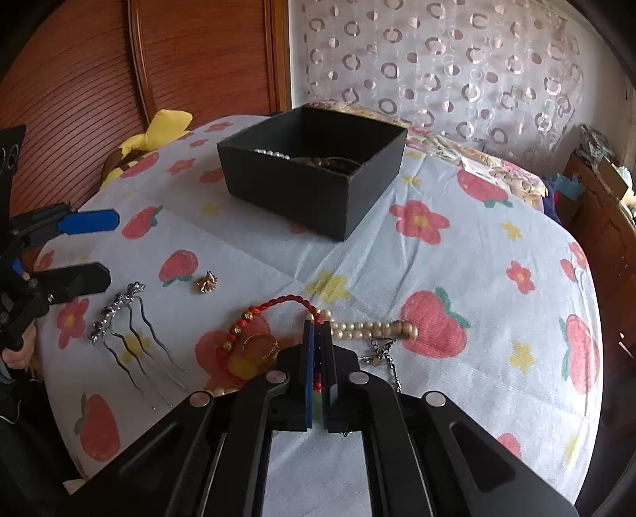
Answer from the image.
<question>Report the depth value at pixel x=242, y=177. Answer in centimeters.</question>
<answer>18.9 centimetres</answer>
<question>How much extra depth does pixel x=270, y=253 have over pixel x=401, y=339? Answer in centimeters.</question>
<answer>4.2 centimetres</answer>
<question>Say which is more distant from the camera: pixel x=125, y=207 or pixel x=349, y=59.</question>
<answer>pixel x=349, y=59</answer>
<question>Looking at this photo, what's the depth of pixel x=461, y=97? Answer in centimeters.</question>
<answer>123.3 centimetres</answer>
